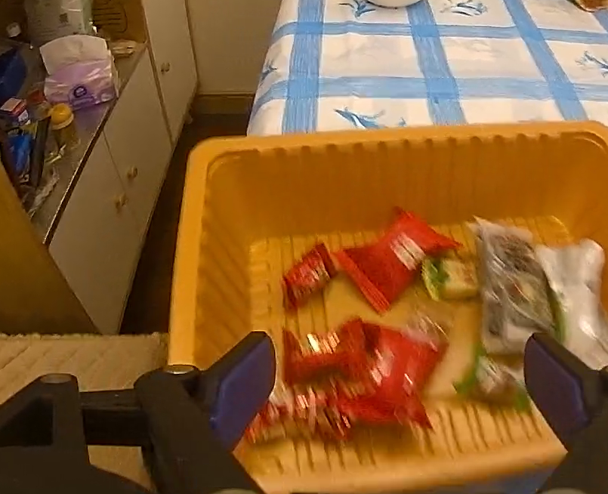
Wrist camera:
nearer to lens (the spot at pixel (606,335) / the spot at pixel (148,307)) = the spot at pixel (606,335)
the spot at pixel (514,483) depth (from camera) = 0.257m
estimated depth of the spot at pixel (60,188) = 0.859m
more remote of the spot at pixel (93,221) and the spot at pixel (519,46) = the spot at pixel (93,221)
range to the spot at pixel (449,261) = 0.335m
